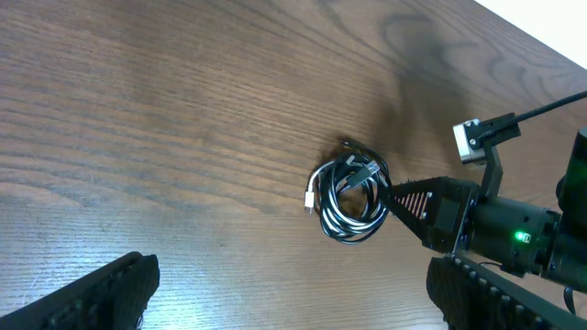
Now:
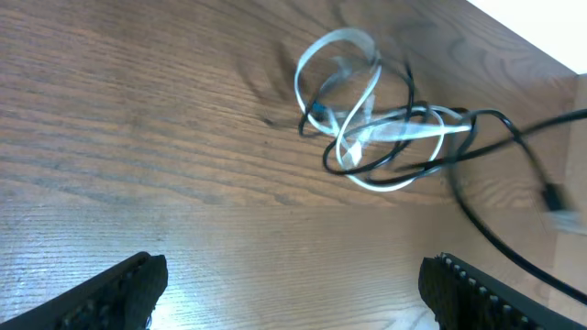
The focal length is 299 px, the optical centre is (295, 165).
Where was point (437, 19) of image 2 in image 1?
[477, 38]
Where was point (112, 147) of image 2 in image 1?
[186, 159]
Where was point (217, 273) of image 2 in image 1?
[271, 279]
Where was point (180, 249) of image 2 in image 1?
[239, 255]
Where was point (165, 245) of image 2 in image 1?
[227, 250]
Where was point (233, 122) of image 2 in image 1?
[289, 137]
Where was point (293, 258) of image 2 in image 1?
[339, 267]
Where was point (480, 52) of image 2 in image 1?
[517, 69]
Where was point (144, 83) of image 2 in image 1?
[215, 102]
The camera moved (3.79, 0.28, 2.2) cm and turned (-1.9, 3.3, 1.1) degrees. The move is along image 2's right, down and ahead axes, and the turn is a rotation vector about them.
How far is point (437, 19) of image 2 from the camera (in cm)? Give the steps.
In image 1: (477, 38)
Lens distortion: small
Without the rotation = (477, 38) rotated by (1.9, -3.3, -1.1) degrees = (454, 27)
Parallax in x = 454 - 437 = 17 px
Pixels from centre = 454 - 295 = 159 px
Depth = (focal length · move right - pixels from centre · move ahead) / parallax = (299 · 3.79 - 159 · 2.2) / 17 = (1133.21 - 349.8) / 17 = 783.41 / 17 = 46.1 cm
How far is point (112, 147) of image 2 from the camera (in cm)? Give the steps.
In image 1: (186, 159)
Lens distortion: small
Without the rotation = (186, 159) rotated by (1.9, -3.3, -1.1) degrees = (166, 151)
Parallax in x = 166 - 112 = 54 px
Pixels from centre = 166 - 295 = -129 px
Depth = (focal length · move right - pixels from centre · move ahead) / parallax = (299 · 3.79 - (-129) · 2.2) / 54 = (1133.21 - (-283.8)) / 54 = 1417.01 / 54 = 26.2 cm
